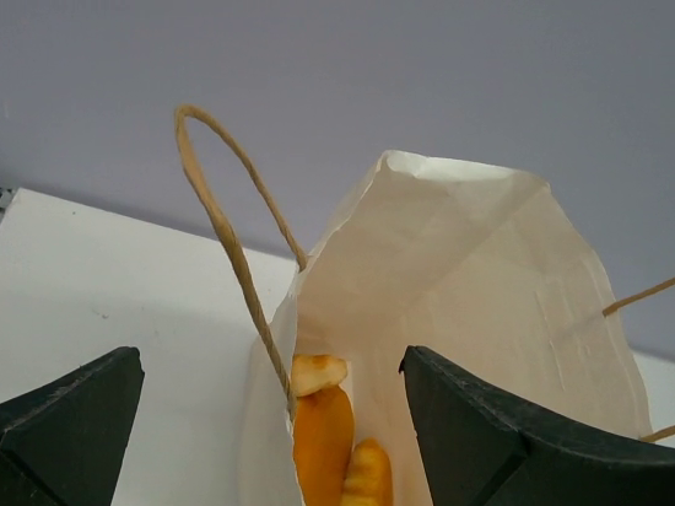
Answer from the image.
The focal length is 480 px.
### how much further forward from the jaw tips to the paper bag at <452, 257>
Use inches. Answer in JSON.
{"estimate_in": 6.8}

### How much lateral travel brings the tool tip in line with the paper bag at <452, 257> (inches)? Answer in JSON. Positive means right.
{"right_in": 5.1}

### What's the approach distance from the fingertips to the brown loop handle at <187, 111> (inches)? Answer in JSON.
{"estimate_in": 12.9}

